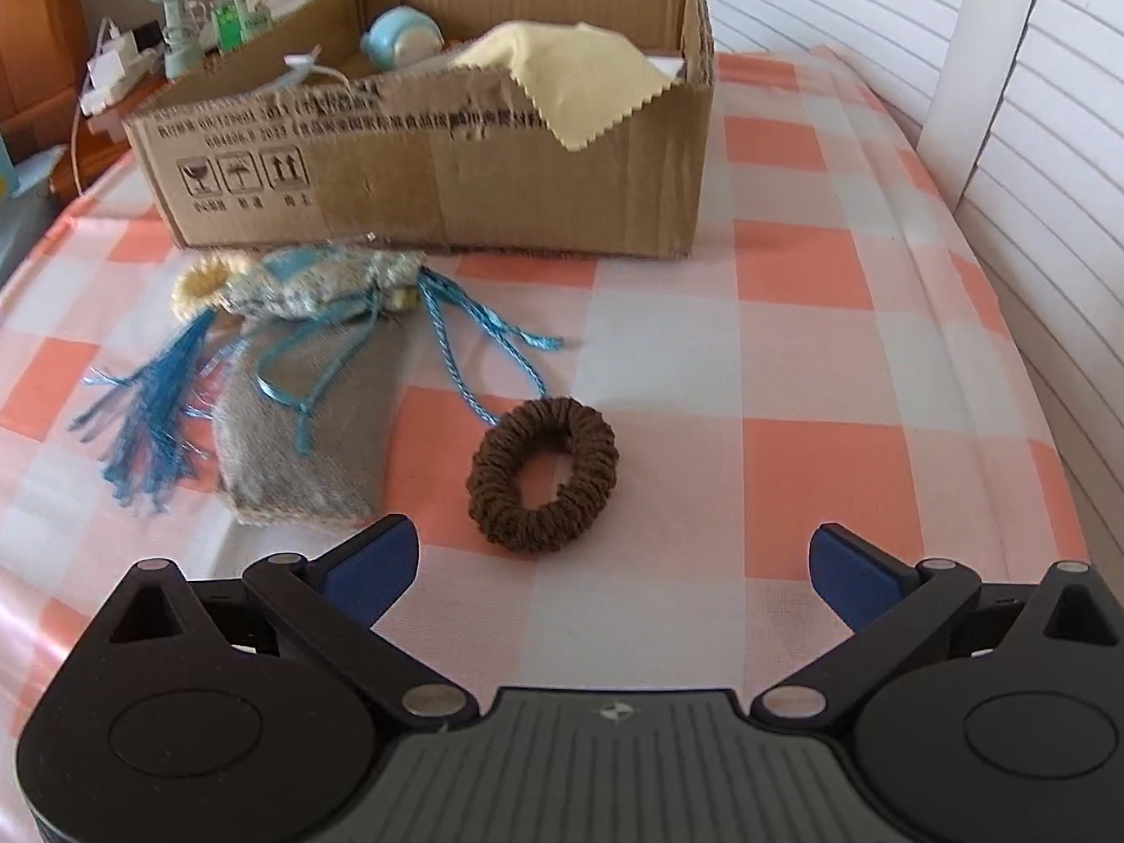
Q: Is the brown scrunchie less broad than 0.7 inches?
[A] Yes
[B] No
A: [B]
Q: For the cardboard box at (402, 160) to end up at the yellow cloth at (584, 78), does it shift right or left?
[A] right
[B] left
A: [A]
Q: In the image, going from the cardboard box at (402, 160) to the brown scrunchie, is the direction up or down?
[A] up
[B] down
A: [B]
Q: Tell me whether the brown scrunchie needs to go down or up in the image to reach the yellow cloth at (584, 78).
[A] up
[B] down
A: [A]
